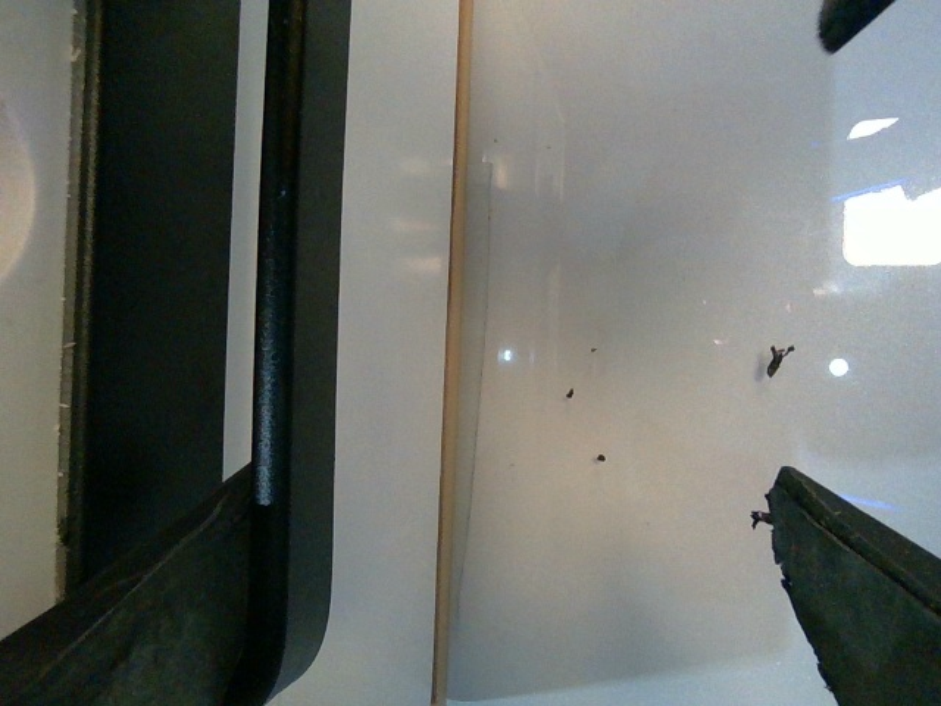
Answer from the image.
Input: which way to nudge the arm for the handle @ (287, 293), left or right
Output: Left.
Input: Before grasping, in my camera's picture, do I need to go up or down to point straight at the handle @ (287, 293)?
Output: Up.
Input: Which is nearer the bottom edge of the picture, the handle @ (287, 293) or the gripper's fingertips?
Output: The gripper's fingertips.
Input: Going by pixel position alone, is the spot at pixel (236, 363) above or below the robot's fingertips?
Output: Above.
